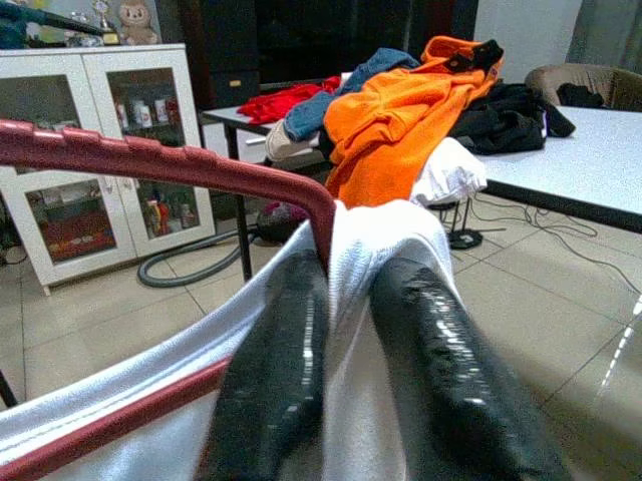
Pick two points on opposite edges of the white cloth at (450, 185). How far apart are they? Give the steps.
Physical size ≈ 7.5 cm
Opposite edges: (425, 163), (464, 197)
Size in pixels = √((464 − 425)² + (197 − 163)²) = 52 px
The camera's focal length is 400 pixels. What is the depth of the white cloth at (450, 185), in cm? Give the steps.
Depth = focal length × physical size / size in pixels = 400 × 7.5 / 52 = 57.7 cm
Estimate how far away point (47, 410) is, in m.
0.110
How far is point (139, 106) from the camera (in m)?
1.509
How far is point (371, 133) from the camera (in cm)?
63.4
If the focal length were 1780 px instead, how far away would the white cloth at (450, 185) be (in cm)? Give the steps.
Depth = focal length × physical size / size in pixels = 1780 × 7.5 / 52 = 256.7 cm
